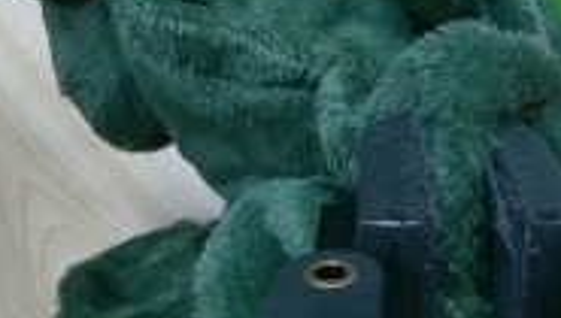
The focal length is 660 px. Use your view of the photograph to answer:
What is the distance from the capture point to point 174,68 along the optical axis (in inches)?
5.19

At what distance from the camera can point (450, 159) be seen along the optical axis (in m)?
0.09

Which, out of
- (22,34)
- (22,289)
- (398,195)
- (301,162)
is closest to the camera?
(398,195)

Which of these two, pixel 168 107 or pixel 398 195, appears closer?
pixel 398 195

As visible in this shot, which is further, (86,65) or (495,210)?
(86,65)

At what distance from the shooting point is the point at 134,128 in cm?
17.7

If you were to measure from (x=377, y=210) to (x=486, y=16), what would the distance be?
61mm

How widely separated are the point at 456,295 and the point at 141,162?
0.21 metres

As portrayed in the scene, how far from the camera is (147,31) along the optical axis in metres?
0.13

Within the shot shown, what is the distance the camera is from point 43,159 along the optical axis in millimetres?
292

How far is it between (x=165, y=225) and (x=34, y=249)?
5.1 centimetres

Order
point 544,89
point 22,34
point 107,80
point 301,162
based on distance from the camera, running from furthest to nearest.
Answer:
point 22,34 → point 107,80 → point 301,162 → point 544,89

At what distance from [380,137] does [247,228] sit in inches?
1.09

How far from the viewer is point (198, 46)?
12.6 centimetres

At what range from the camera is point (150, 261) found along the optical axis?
229 mm

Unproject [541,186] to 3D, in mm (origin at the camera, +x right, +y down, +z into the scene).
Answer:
(32, 3, 78)

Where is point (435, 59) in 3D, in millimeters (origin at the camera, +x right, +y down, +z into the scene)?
(23, -15, 93)

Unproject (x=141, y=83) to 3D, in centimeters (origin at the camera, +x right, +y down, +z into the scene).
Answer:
(-2.8, -1.6, 14.4)

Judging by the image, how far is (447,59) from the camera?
0.304ft

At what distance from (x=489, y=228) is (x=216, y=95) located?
2.56 inches

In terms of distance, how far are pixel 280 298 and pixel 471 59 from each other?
4.7cm

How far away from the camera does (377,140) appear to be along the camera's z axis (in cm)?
9.1

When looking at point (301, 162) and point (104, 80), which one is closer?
point (301, 162)
